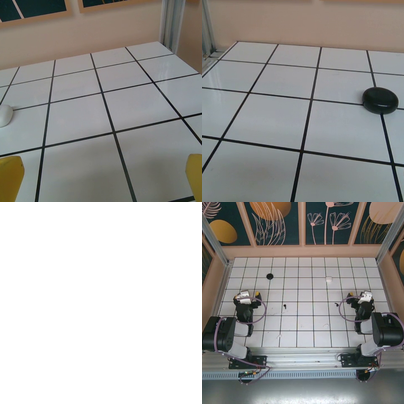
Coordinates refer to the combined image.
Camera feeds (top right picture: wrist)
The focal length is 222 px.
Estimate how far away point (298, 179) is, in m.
0.223
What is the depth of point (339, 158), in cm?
24.4
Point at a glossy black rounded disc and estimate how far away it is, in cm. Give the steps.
Position in the image: (380, 99)
Opposite edges: (362, 98), (397, 103)
Span in pixels = sqrt((397 - 362)**2 + (103 - 98)**2) = 35 px
Actual span ~ 4.8 cm
Depth = focal length * actual span / span in pixels = 222 * 4.8 / 35 = 30.4 cm
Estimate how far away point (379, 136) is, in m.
0.272
